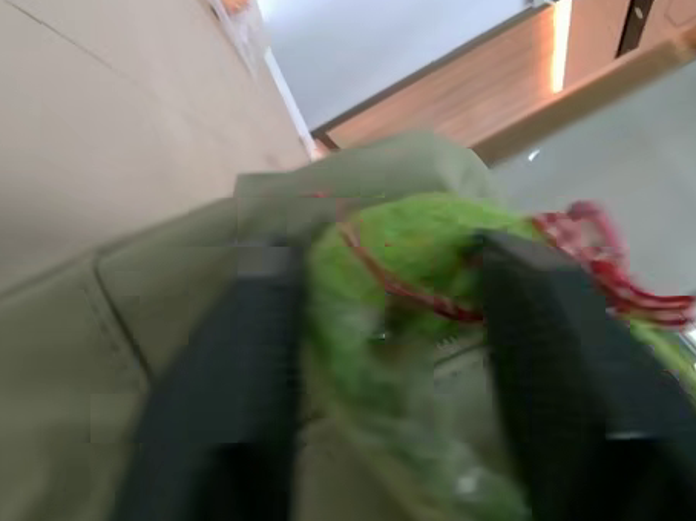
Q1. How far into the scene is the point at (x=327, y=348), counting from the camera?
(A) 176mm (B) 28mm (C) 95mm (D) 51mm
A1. C

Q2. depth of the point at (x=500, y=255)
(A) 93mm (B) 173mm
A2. A

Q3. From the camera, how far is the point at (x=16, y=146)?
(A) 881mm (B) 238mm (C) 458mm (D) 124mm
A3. B

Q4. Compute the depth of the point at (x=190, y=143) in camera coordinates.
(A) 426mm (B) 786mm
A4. A

